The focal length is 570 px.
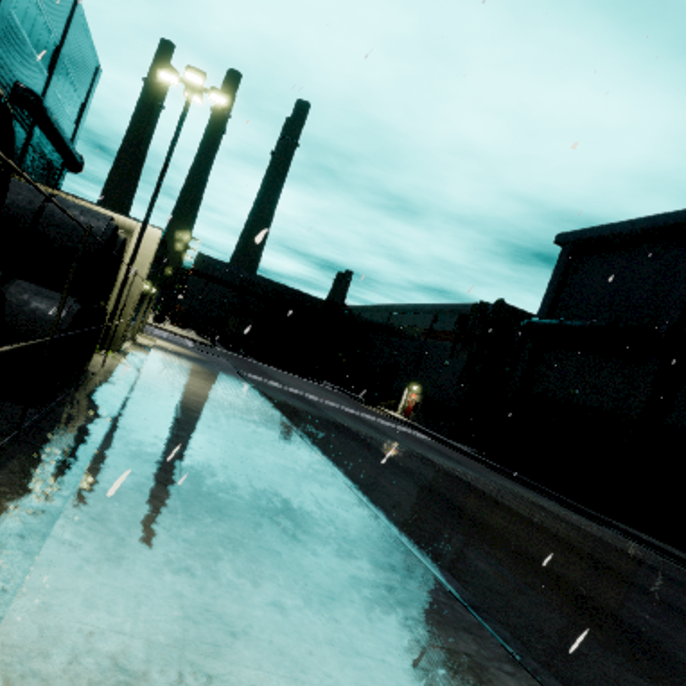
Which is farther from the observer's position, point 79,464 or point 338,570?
point 79,464

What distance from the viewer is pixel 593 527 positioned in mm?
24709

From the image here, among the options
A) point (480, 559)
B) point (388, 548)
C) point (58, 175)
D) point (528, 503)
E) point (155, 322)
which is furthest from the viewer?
point (155, 322)

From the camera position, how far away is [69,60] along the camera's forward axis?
29.1 metres

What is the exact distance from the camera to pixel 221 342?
7505 centimetres

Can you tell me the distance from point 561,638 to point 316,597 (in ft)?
15.3

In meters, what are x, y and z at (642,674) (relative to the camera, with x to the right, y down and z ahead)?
(4.03, 4.59, 8.57)

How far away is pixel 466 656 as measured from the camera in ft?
19.6

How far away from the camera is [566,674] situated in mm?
7390

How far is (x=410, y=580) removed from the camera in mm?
7628

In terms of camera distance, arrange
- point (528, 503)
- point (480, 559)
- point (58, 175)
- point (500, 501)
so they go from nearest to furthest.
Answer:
1. point (480, 559)
2. point (500, 501)
3. point (528, 503)
4. point (58, 175)

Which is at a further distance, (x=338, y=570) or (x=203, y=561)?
(x=338, y=570)

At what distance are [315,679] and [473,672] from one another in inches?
79.9

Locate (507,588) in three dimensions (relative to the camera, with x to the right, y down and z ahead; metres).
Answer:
(2.70, 4.19, 10.24)

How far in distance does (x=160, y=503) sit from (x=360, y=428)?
75.9ft

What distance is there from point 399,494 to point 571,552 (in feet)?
17.1

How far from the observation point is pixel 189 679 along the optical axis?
3674 mm

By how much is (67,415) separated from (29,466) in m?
3.10

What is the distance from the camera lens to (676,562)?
74.5 feet

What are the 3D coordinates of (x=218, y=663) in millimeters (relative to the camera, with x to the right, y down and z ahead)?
(-916, 2307, 3996)

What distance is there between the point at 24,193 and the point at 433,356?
44856 mm

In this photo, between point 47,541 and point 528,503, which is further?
point 528,503

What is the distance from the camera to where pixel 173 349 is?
105 ft
